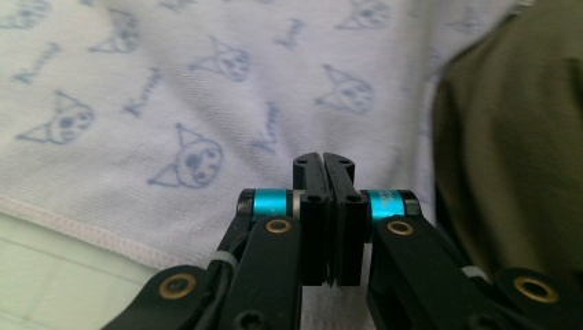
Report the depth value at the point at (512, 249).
16.2 cm.
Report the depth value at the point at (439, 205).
20.3 cm.
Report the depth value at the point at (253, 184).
14.2 cm.
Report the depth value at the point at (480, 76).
21.4 cm.
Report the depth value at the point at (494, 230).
16.9 cm.
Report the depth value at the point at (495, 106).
19.0 cm.
